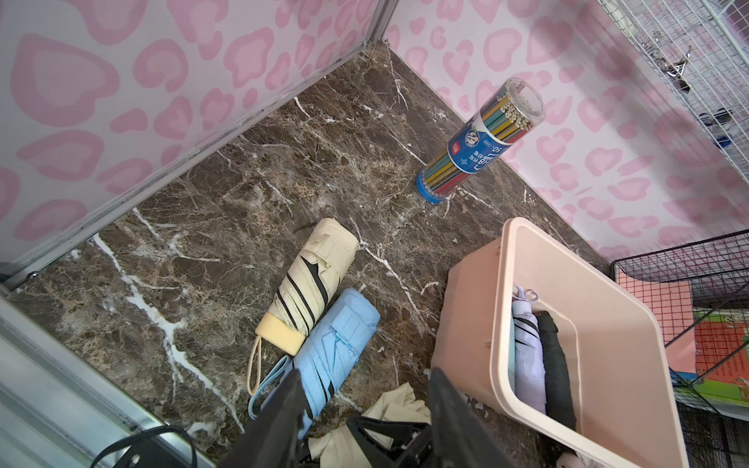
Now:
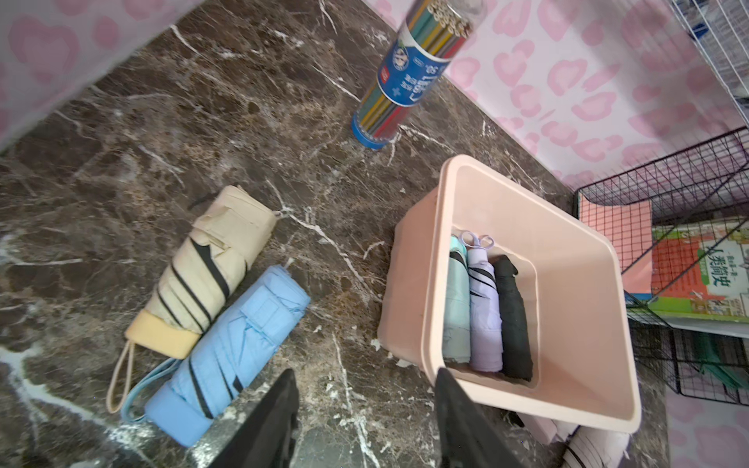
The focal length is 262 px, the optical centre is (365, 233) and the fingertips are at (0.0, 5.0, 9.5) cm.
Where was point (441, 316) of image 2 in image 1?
[506, 354]
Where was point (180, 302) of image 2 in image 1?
[297, 308]
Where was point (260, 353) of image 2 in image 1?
[347, 362]
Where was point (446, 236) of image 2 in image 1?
[509, 283]
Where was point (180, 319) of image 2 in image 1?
[296, 322]
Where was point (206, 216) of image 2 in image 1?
[315, 241]
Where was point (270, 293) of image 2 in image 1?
[352, 311]
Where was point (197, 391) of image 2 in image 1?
[300, 389]
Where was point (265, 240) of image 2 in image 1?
[349, 265]
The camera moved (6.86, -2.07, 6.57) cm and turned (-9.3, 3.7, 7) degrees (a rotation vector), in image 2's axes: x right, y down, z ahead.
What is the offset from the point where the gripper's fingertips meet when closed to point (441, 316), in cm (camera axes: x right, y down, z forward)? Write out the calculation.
Match in image 1: (506, 354)
Lens distortion: small
With the camera's turn undone = (506, 354) rotated by (9.3, -3.7, -7) degrees = (488, 288)
Shift in x = 488 - 441 = 47 px
Pixels from centre = 488 - 365 = 123 px
Depth = (focal length × move right - pixels from centre × move ahead) / shift = (262 × 6.86 - 123 × 6.57) / 47 = (1797.32 - 808.11) / 47 = 989.21 / 47 = 21.0 cm
Right of the camera ≈ 6.0 cm
Down from the camera ≈ 6.3 cm
From the fingertips = (right, down, depth) - fingertips = (6.0, 6.3, 21.0) - (0.0, 5.0, 9.5) = (6.0, 1.3, 11.5) cm
Would the fingertips close on that exact spot? no
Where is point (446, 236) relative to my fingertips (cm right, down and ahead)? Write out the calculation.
Match in image 1: (509, 283)
Lens distortion: small
With the camera's turn undone = (509, 283) rotated by (9.3, -3.7, -7) degrees = (488, 223)
Shift in x = 488 - 446 = 42 px
Pixels from centre = 488 - 365 = 123 px
Depth = (focal length × move right - pixels from centre × move ahead) / shift = (262 × 6.86 - 123 × 6.57) / 42 = (1797.32 - 808.11) / 42 = 989.21 / 42 = 23.6 cm
Right of the camera = (x - centre x) × depth / focal length = (446 - 365) × 23.6 / 262 = 7.3 cm
Down from the camera = (y - centre y) × depth / focal length = (236 - 233) × 23.6 / 262 = 0.3 cm
From the fingertips = (right, down, depth) - fingertips = (7.3, 0.3, 23.6) - (0.0, 5.0, 9.5) = (7.3, -4.7, 14.1) cm
Would the fingertips close on that exact spot? no
